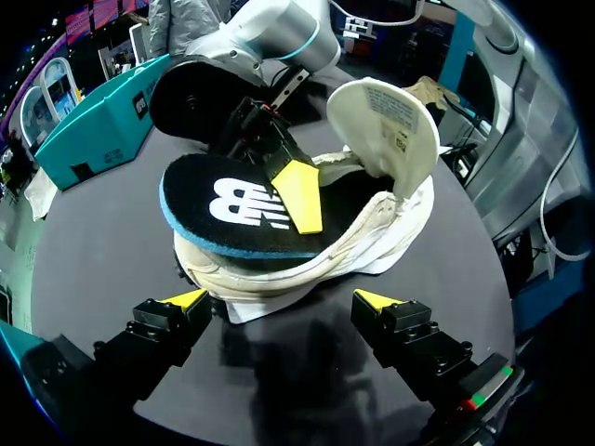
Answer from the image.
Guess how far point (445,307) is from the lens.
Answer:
Looks like 17 centimetres.
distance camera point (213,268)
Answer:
Roughly 10 centimetres.
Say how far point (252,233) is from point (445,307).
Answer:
Approximately 24 centimetres.
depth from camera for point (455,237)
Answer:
The depth is 22 centimetres.
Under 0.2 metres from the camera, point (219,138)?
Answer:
Yes.
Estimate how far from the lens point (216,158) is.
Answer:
Depth: 9 centimetres.
